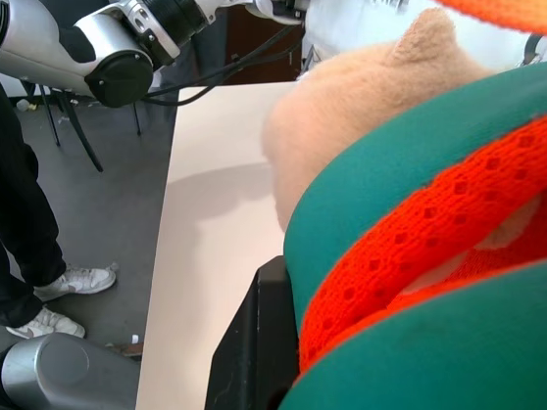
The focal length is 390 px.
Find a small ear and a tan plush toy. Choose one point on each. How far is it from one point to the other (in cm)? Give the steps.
Small ear: pixel (430, 35), depth: about 9.6 cm
Tan plush toy: pixel (363, 87), depth: about 10.1 cm
Difference across the image: about 2.0 cm
Depth difference = 10.1 - 9.6 = 0.5 cm
Straight-line distance = sqrt(difference across the image^2 + depth difference^2) = sqrt(2.0^2 + 0.5^2) = 2.1 cm
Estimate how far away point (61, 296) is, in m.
1.318
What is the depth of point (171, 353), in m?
0.309
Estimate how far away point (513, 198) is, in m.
0.057
